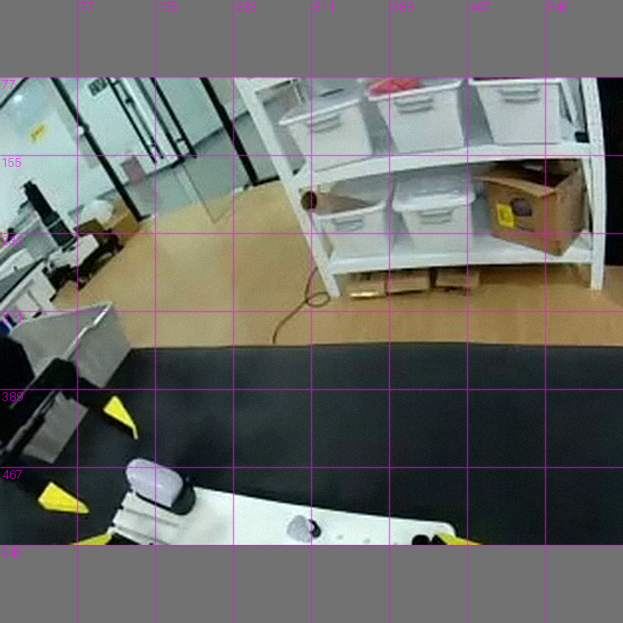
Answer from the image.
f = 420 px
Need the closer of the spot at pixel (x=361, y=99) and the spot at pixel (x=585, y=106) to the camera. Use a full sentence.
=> Comparing the spot at pixel (x=361, y=99) with the spot at pixel (x=585, y=106), the nearer to the camera is the spot at pixel (x=585, y=106).
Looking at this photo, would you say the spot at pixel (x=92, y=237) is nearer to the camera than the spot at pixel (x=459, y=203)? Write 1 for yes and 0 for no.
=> 0
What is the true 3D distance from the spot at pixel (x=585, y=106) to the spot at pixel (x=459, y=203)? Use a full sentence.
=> The distance separating the spot at pixel (x=585, y=106) and the spot at pixel (x=459, y=203) is roughly 0.61 metres.
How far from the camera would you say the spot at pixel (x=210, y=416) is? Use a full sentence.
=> The spot at pixel (x=210, y=416) is at a depth of 0.41 metres.
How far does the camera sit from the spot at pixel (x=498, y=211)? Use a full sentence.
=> From where the picture was taken, the spot at pixel (x=498, y=211) is about 1.45 metres away.
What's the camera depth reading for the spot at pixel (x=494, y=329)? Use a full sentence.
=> The camera sees the spot at pixel (x=494, y=329) at a depth of 1.42 metres.
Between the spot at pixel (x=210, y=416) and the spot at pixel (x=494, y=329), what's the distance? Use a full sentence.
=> In the real scene, the spot at pixel (x=210, y=416) and the spot at pixel (x=494, y=329) are separated by 1.26 metres, point to point.
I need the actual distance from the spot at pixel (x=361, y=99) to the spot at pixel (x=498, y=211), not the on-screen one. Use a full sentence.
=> The spot at pixel (x=361, y=99) and the spot at pixel (x=498, y=211) sit about 0.64 metres from each other.
